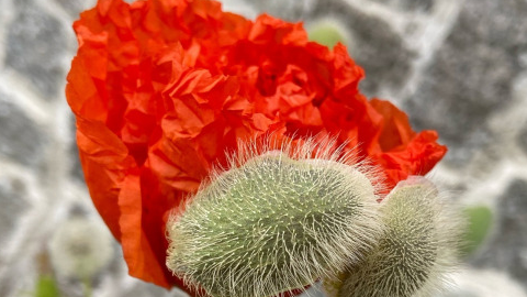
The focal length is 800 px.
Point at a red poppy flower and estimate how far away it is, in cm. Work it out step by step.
Location: (205, 108)
Edge pixels: (77, 114), (433, 131)
Size in the image = √((433 − 77)² + (131 − 114)²) = 356 px
Physical size ≈ 6.6 cm
Depth = focal length × physical size / size in the image = 800 × 6.6 / 356 = 14.8 cm
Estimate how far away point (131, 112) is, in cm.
14.6
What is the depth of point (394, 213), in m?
0.131
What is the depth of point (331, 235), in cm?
12.6
